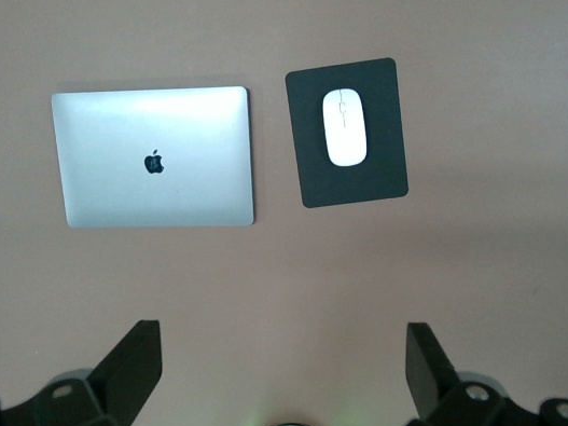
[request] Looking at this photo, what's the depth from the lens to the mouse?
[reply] roughly 60.7 centimetres
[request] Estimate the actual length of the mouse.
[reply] roughly 11.2 centimetres
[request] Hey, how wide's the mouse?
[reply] roughly 6.0 centimetres
